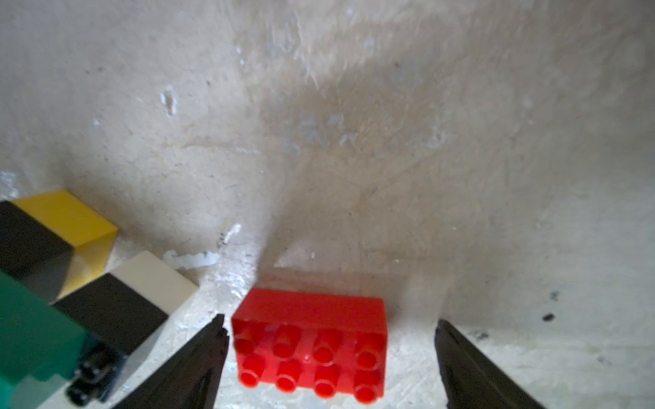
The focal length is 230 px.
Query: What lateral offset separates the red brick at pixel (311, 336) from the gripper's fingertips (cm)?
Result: 0.6 left
